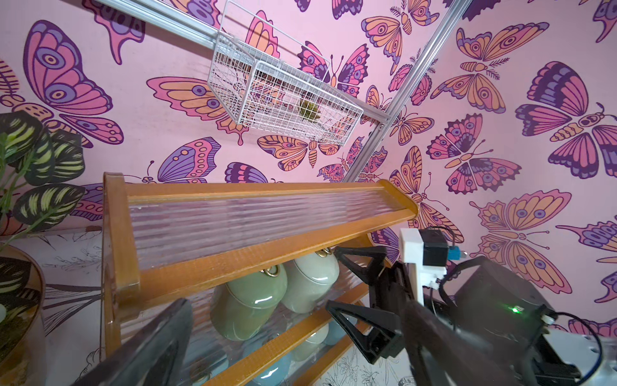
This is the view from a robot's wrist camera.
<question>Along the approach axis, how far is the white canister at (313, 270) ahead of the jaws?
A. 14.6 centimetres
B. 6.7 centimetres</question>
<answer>A.</answer>
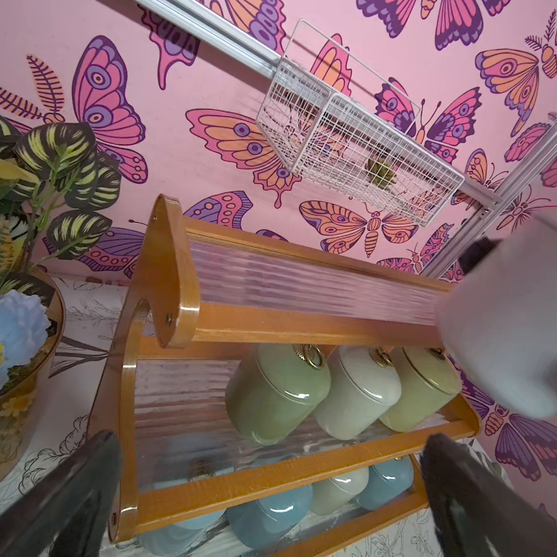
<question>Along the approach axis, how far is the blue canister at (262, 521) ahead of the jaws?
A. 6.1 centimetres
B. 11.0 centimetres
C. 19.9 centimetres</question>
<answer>B.</answer>
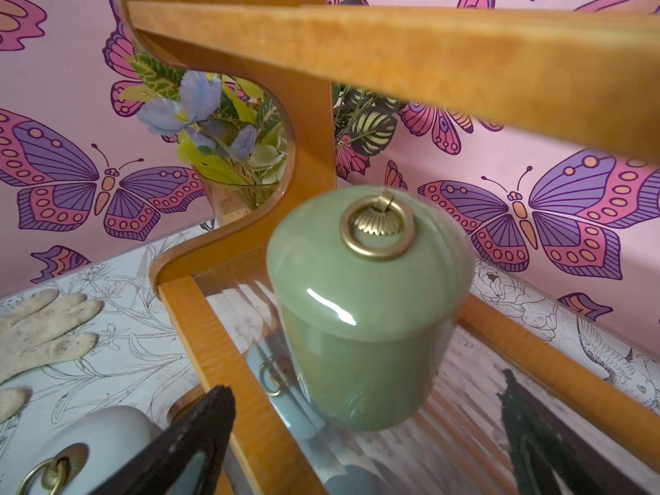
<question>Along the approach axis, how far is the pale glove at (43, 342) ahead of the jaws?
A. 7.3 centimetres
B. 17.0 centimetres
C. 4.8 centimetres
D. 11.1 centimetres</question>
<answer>B.</answer>
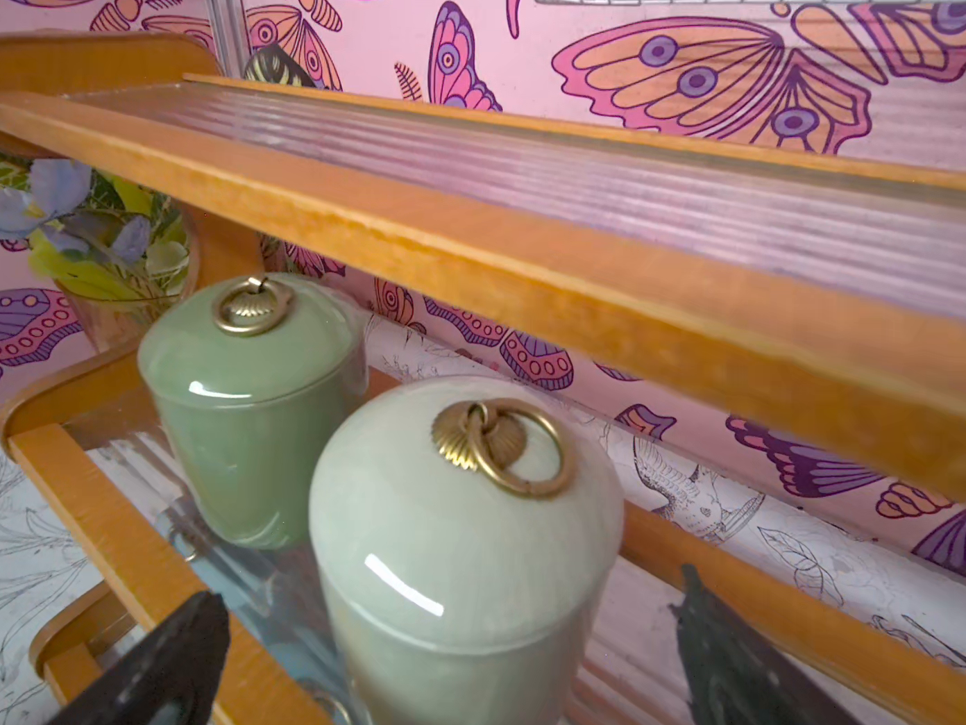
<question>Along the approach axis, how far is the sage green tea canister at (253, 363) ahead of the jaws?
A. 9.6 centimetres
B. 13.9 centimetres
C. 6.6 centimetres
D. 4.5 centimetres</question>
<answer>C.</answer>
